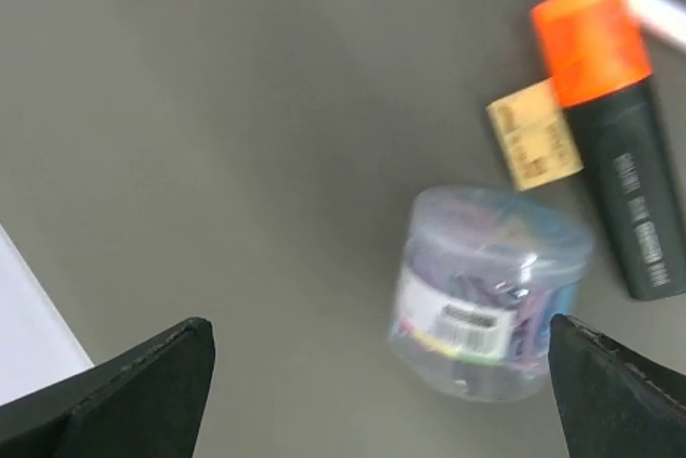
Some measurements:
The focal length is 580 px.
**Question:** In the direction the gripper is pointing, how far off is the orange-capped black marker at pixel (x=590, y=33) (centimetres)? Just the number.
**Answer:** 8.0

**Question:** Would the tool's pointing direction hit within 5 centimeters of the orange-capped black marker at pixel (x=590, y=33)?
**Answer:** No

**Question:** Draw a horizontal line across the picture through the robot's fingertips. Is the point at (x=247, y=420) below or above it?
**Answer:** Below

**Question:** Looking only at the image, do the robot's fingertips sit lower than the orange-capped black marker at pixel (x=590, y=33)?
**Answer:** Yes

